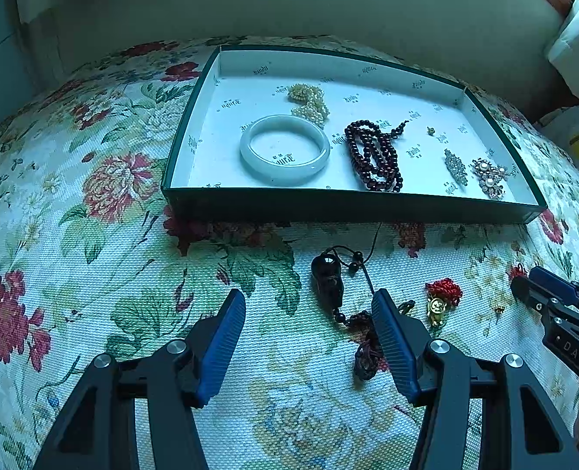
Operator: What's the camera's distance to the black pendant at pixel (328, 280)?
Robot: It's roughly 5.5 in from the lens.
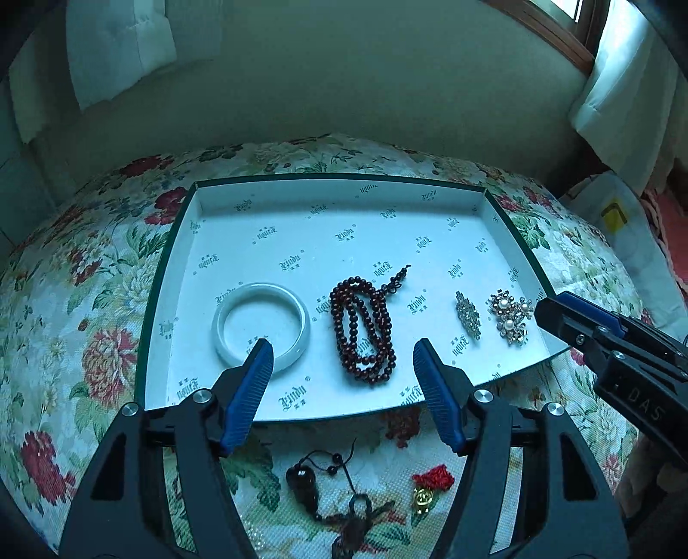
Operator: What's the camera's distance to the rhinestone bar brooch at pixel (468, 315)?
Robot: It's roughly 7.8 in from the lens.
